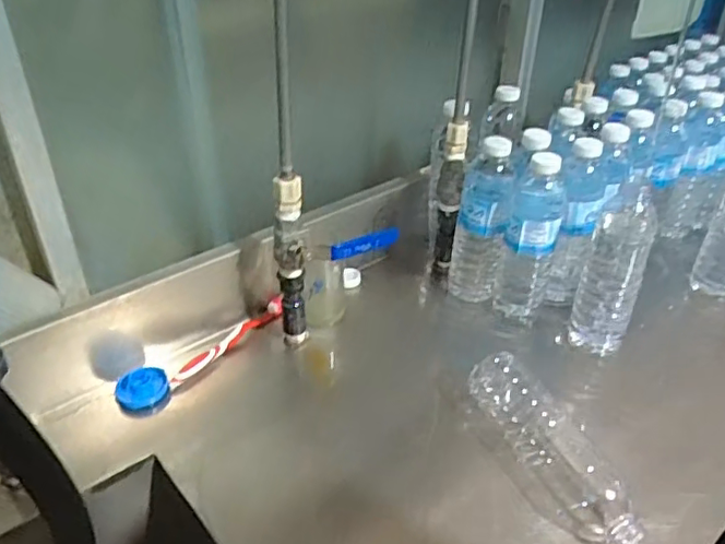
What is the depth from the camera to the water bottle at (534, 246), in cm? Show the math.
Opposite edges: (548, 151), (514, 319)
True size across the view ≈ 19.6 cm
Apparent size = √((548 - 514)² + (319 - 151)²) = 171 px
Focal length ≈ 640 px
Depth = focal length · true size / apparent size = 640 · 19.6 / 171 = 73.4 cm
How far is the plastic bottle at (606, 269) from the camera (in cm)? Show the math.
Opposite edges: (643, 184), (589, 352)
True size across the view ≈ 19.1 cm
Apparent size = √((643 - 589)² + (352 - 184)²) = 176 px
Depth = focal length · true size / apparent size = 640 · 19.1 / 176 = 69.5 cm
